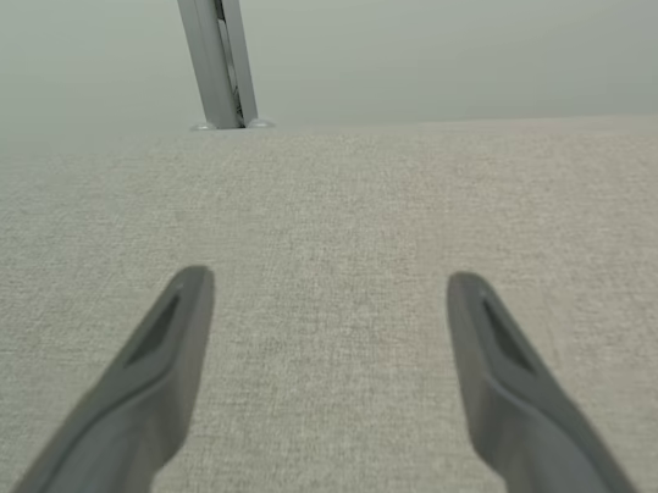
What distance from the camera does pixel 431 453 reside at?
183mm

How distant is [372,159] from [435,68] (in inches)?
13.66

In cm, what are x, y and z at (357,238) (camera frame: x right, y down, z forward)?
(1.2, -0.4, 27.9)

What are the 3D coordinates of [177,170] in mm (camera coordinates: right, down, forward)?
(-93, -46, 364)

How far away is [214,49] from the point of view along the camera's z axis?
0.673m

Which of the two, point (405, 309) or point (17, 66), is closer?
point (405, 309)

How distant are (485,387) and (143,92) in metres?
0.693

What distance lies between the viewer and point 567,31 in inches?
24.15

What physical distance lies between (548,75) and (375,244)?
463mm

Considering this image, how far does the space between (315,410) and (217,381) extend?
0.126ft

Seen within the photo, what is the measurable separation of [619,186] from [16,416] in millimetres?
288

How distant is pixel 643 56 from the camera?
0.616m

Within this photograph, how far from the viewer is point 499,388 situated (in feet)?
0.265

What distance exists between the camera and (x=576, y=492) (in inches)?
2.64

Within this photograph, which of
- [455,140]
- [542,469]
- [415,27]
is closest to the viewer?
[542,469]

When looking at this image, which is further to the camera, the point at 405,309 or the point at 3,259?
the point at 3,259

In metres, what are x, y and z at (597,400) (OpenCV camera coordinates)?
(0.087, 0.051, 0.193)

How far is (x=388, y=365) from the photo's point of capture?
0.212m

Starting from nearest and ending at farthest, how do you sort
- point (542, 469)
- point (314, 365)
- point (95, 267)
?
point (542, 469) → point (314, 365) → point (95, 267)

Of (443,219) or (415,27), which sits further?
(415,27)

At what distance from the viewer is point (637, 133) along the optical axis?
36.0 cm

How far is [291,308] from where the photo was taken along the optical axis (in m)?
0.242

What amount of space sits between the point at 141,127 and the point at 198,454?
607 millimetres
